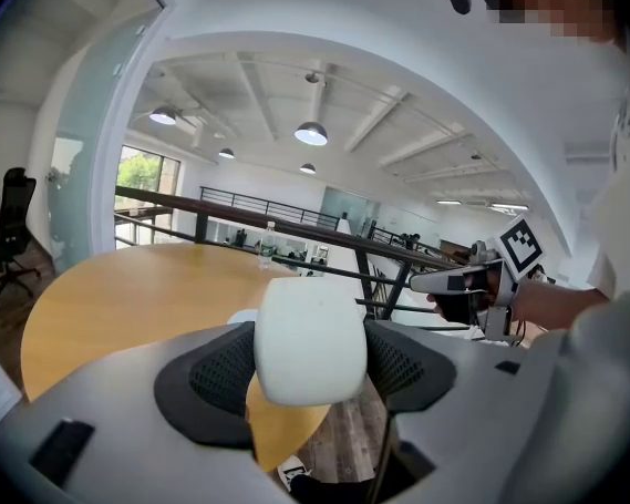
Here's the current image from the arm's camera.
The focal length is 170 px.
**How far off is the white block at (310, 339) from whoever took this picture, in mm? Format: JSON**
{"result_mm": 68}

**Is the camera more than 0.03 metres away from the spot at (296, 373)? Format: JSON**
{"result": true}

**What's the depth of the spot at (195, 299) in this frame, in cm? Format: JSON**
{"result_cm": 41.4}

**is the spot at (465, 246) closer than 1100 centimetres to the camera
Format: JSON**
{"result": true}

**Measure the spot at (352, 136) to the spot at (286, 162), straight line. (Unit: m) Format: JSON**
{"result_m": 2.239}

